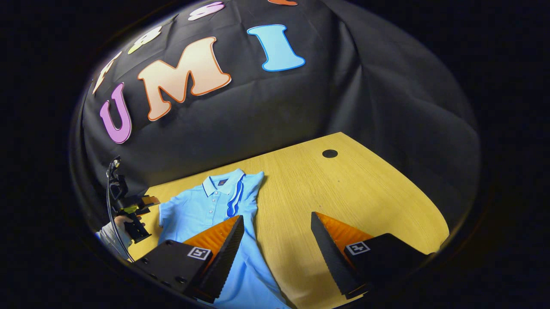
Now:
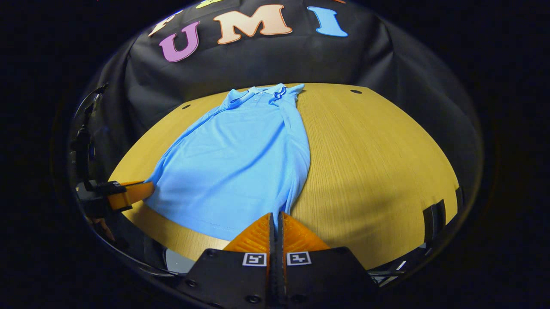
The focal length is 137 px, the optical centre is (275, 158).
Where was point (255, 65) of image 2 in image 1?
[201, 145]
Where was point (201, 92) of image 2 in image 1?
[160, 180]
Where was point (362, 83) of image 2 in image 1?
[333, 129]
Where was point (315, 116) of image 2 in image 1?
[285, 250]
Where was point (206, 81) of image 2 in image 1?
[159, 168]
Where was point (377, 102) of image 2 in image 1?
[363, 170]
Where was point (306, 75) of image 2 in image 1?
[265, 143]
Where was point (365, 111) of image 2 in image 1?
[351, 208]
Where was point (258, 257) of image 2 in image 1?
on the gripper
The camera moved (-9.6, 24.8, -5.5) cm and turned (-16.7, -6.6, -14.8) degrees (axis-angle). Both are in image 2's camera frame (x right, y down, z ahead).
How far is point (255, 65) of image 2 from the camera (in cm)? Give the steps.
Match in image 1: (201, 145)
Lens distortion: too large to triangulate
Estimated depth ≈ 52.2 cm
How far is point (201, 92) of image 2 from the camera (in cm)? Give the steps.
Match in image 1: (160, 180)
Lens distortion: too large to triangulate
Estimated depth ≈ 61.8 cm
